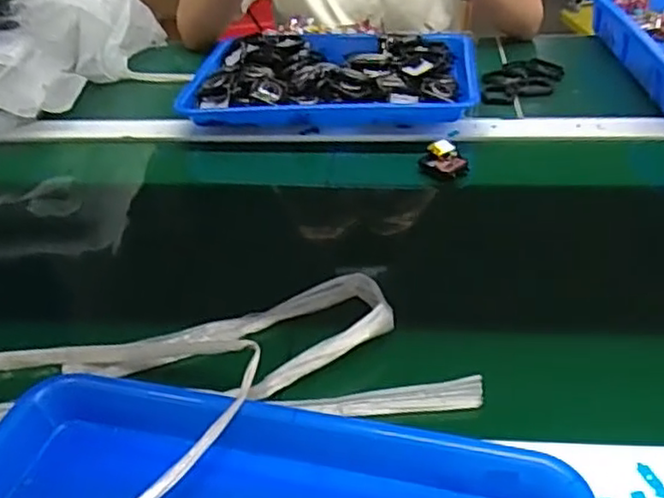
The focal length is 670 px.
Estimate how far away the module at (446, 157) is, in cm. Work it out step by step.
Opposite edges: (418, 163), (468, 163)
Actual size ≈ 5.0 cm
Size in pixels = 468 - 418 = 50 px
Distance = focal length · actual size / size in pixels = 670 · 5.0 / 50 = 67.0 cm
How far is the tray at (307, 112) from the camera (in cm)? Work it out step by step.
Opposite edges: (181, 89), (479, 85)
Actual size ≈ 36.7 cm
Size in pixels = √((479 - 181)² + (89 - 85)²) = 298 px
Distance = focal length · actual size / size in pixels = 670 · 36.7 / 298 = 82.5 cm
